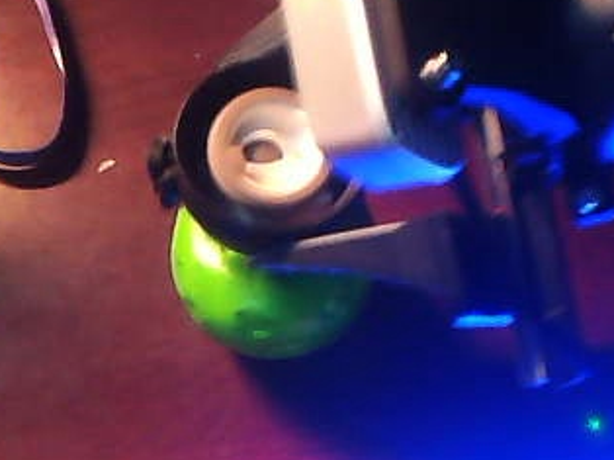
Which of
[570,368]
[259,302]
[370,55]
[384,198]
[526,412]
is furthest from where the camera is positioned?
[384,198]

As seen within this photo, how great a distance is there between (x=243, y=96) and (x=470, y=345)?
166mm

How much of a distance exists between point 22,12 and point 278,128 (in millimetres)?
214

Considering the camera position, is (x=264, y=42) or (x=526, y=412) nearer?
(x=264, y=42)

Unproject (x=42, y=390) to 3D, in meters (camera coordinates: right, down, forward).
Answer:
(-0.109, 0.066, 0.369)

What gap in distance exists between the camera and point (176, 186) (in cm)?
28.1

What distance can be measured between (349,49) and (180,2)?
0.986 ft

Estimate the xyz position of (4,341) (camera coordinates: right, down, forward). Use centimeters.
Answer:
(-12.7, 4.7, 37.6)

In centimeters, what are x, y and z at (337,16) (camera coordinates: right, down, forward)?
(0.6, -4.0, 16.7)

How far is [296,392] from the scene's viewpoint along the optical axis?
1.224ft

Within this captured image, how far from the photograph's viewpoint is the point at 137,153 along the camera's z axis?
41.4 centimetres

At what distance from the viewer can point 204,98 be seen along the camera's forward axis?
28.0 centimetres

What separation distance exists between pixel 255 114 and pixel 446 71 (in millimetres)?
119

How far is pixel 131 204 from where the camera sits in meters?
0.404

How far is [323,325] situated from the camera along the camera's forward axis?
1.086 ft

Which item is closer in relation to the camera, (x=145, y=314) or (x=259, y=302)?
(x=259, y=302)

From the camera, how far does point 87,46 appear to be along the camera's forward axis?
0.435 m

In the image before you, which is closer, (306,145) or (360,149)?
(360,149)

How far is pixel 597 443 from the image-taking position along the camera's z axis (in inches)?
14.60

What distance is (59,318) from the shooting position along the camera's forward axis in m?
0.381

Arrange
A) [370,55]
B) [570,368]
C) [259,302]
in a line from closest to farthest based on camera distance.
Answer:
[370,55] < [570,368] < [259,302]

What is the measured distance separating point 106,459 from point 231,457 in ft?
0.164
